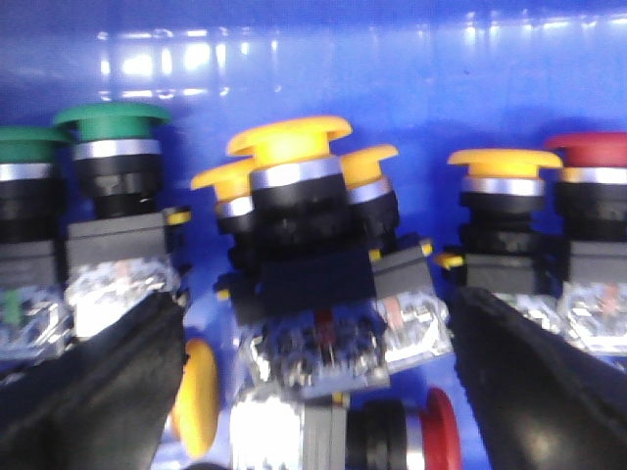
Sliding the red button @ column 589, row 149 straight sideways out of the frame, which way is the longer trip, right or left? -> left
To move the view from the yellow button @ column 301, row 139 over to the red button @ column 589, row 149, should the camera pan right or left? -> right
